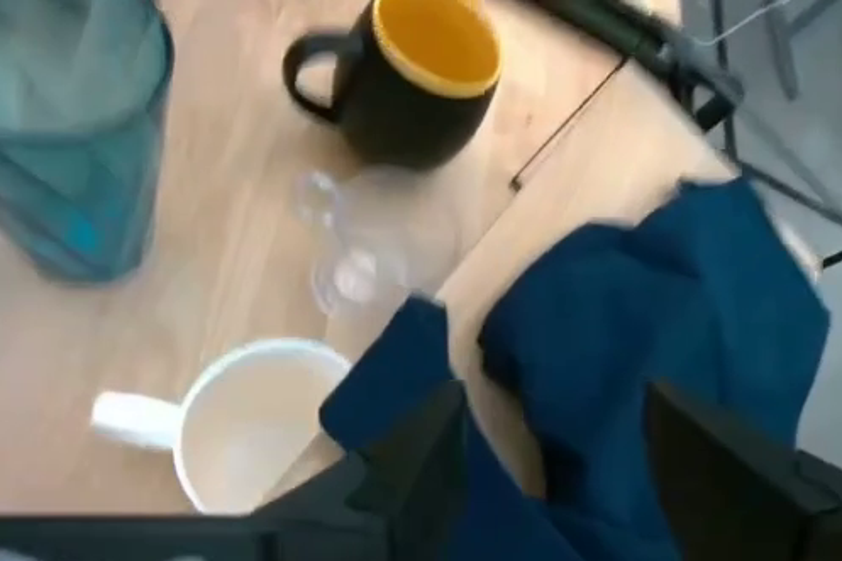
Scanning the image from right to left, is the black mug passed before the teal tumbler? Return JSON.
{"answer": "yes"}
With depth measured from the camera, does `depth(the handle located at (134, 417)) < depth(the black mug)` hold? Return JSON.
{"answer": "yes"}
Suppose the black mug and the teal tumbler swapped spots. In the image, which side of the black mug would the teal tumbler then be on: left or right? Return JSON.
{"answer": "right"}
If a perception system reported the handle's side relative to the gripper in the camera view without error, which side would it report, left or right? Return JSON.
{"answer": "left"}
Right or left: which direction should I push the handle to close its gap with the photo's centre line? Return JSON.
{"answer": "right"}
